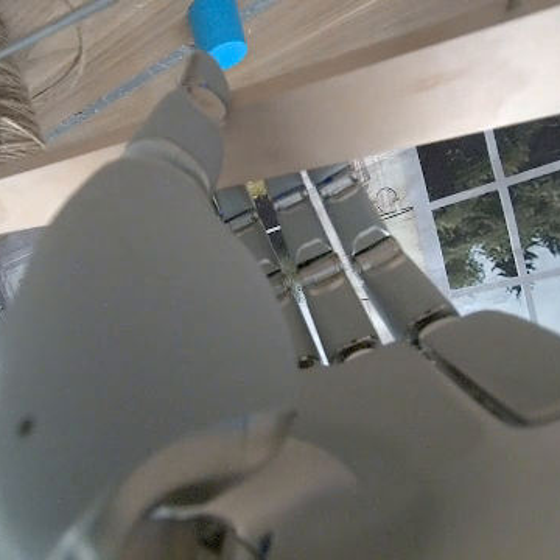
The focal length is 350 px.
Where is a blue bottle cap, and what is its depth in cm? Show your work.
Position in the image: (218, 31)
Edge pixels: (193, 39), (242, 29)
Apparent size = √((242 - 193)² + (39 - 29)²) = 50 px
Real size ≈ 3.9 cm
Depth = focal length · real size / apparent size = 350 · 3.9 / 50 = 27.3 cm
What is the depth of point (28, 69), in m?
0.27
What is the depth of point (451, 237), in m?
0.49
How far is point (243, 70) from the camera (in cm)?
39.3
